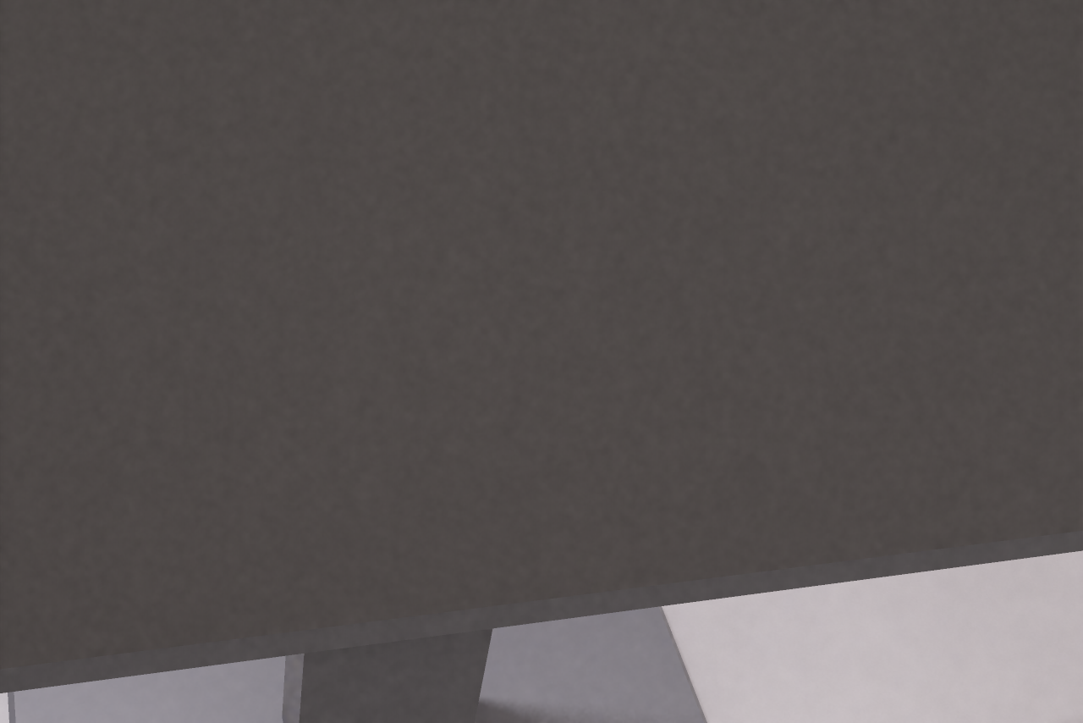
The estimated depth of the spot at pixel [628, 510] from the camera is 450 mm.
The spot at pixel [378, 256] and the spot at pixel [1001, 142] sit about 147 mm from each other.
From where the picture was taken, the spot at pixel [1001, 142] is about 390 mm away.
